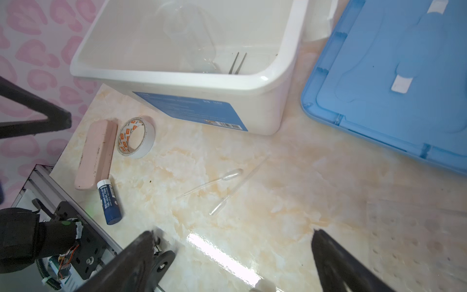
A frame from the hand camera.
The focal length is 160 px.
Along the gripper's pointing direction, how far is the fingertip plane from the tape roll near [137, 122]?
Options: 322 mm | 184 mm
322 mm
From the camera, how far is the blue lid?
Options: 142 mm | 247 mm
247 mm
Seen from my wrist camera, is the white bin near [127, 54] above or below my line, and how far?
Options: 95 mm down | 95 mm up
95 mm up
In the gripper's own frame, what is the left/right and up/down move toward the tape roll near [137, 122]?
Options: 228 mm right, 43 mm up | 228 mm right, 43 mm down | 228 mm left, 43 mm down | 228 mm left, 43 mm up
228 mm left, 43 mm down
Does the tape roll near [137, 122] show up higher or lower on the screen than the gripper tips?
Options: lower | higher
higher
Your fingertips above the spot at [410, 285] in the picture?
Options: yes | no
yes
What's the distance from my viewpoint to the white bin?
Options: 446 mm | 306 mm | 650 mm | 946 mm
306 mm
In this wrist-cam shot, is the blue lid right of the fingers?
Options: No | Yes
Yes
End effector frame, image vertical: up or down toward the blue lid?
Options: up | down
up
